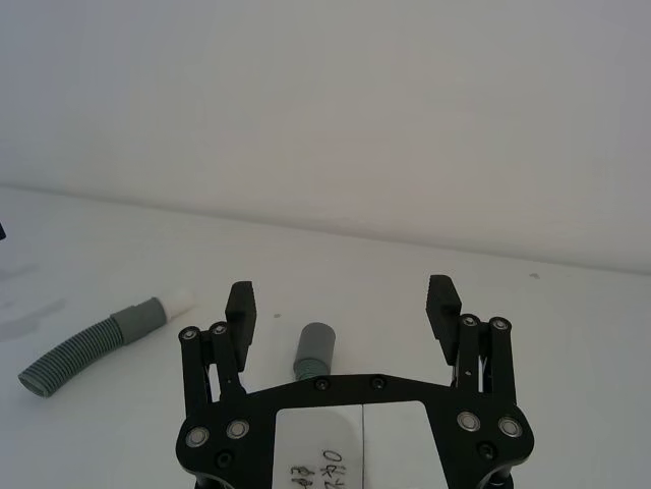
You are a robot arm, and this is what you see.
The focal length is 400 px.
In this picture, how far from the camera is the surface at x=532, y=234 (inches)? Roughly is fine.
Approximately 17 in
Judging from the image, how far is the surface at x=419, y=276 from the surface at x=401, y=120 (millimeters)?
Approximately 160 mm
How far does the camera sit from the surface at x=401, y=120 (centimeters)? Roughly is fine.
Approximately 41 cm
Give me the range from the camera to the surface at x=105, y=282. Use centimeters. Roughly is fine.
Approximately 38 cm
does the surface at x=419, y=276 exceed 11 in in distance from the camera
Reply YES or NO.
YES
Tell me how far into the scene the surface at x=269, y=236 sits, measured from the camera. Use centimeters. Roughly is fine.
Approximately 46 cm
